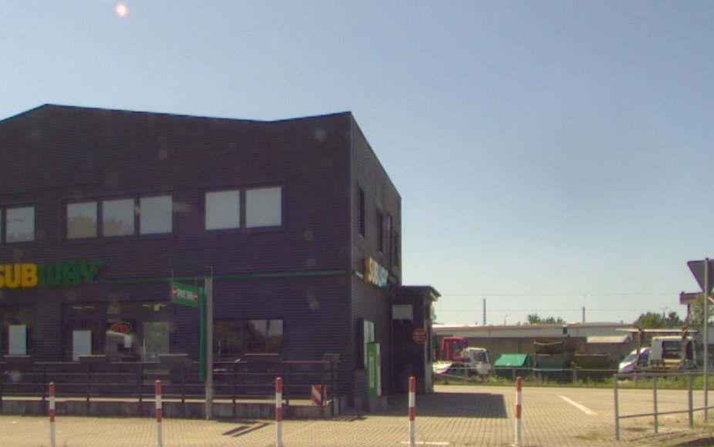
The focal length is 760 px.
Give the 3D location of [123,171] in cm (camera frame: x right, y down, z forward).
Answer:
(-663, -146, 2112)

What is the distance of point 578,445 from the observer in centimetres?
1230

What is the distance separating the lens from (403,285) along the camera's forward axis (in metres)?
29.9

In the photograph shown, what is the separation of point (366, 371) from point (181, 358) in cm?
616

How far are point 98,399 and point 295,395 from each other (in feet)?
16.4

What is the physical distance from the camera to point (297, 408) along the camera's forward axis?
1623 centimetres

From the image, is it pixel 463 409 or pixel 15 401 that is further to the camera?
pixel 463 409

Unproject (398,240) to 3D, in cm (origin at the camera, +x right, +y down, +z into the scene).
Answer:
(148, 65, 2911)

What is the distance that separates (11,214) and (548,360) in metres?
33.8

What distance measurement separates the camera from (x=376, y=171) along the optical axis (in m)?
24.2

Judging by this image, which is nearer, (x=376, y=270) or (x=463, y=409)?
(x=463, y=409)

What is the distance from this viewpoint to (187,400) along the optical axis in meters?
17.6

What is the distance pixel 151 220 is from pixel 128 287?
1944mm

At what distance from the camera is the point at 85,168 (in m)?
21.4

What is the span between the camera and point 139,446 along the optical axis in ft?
37.8

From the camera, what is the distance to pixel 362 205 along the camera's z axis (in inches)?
859

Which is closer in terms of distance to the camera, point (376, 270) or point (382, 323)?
point (376, 270)

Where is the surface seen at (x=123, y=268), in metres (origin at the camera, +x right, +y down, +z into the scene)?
(-6.57, 1.16, 20.67)

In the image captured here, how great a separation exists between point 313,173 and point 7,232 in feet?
31.4

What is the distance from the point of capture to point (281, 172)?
2025 centimetres

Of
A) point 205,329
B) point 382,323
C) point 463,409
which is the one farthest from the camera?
point 382,323

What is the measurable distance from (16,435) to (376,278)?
11684mm

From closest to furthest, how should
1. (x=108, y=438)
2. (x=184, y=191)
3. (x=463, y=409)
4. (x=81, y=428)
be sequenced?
1. (x=108, y=438)
2. (x=81, y=428)
3. (x=463, y=409)
4. (x=184, y=191)
